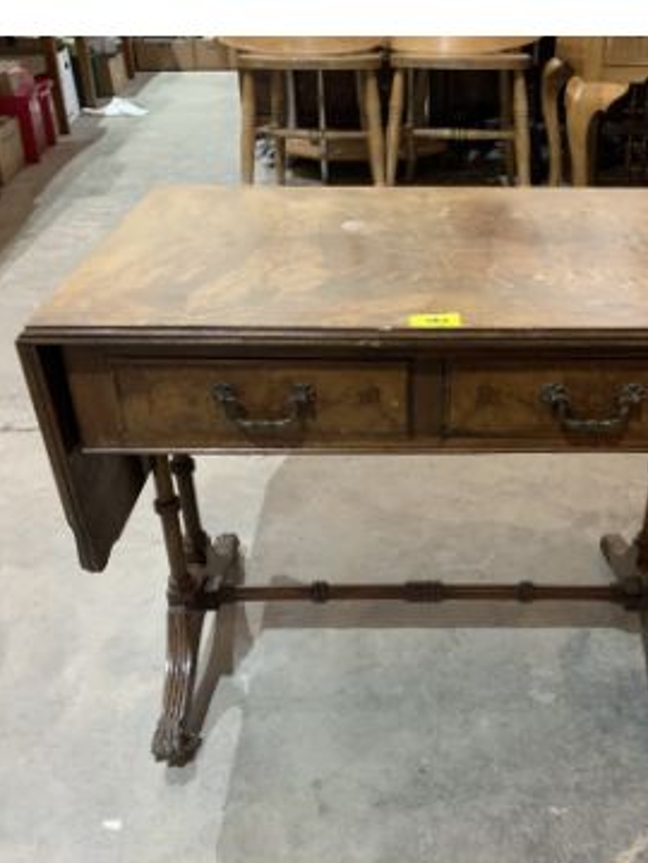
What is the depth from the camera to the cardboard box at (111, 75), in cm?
596.5
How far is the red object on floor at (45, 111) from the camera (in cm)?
468.4
